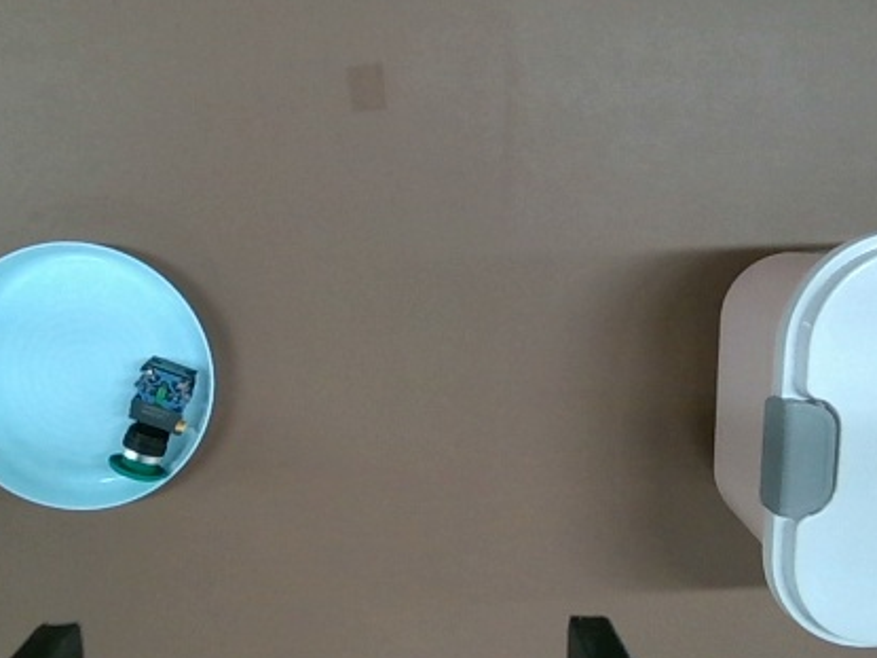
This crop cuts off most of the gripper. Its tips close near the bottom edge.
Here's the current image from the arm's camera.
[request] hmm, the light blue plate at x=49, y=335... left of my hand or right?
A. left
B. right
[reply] A.
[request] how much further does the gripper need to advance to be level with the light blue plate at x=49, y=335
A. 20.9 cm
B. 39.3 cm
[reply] B.
